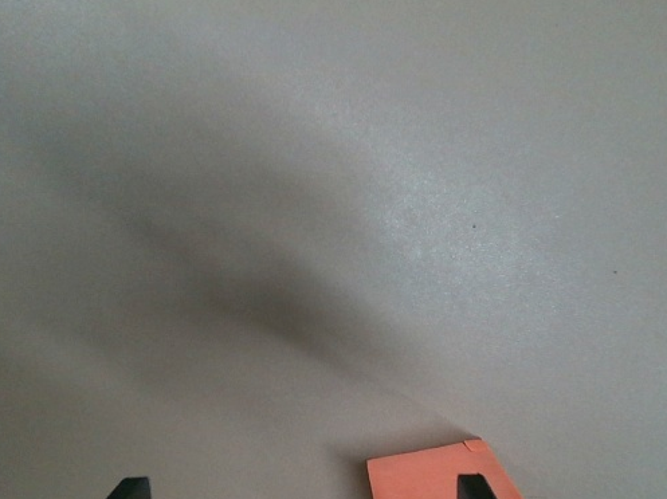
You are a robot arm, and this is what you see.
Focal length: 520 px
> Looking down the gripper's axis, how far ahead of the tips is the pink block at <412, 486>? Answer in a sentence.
The forward distance from the fingertips along the approach axis to the pink block at <412, 486> is 7.1cm.
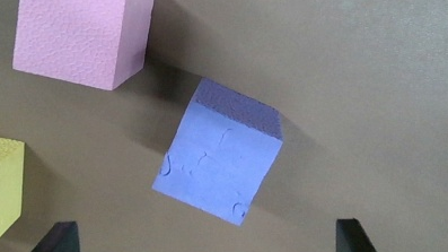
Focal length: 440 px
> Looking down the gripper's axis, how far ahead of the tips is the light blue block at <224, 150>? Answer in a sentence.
The forward distance from the fingertips along the approach axis to the light blue block at <224, 150> is 9.2cm.
